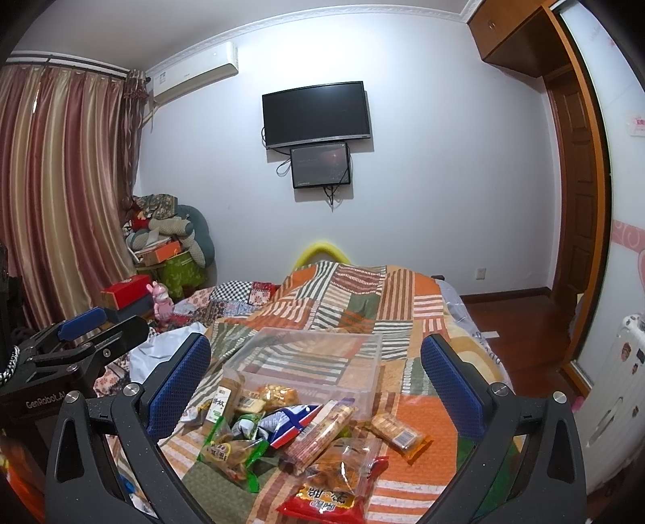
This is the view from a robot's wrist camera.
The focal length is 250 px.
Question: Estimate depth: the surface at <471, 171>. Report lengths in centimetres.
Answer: 144.0

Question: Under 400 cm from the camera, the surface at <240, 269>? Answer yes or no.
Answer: Yes.

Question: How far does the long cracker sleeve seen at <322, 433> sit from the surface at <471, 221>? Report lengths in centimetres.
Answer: 181.2

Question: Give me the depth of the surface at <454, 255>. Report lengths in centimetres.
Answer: 165.9

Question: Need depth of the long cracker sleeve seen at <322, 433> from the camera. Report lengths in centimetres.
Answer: 24.9

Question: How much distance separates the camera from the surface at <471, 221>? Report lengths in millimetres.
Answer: 1556

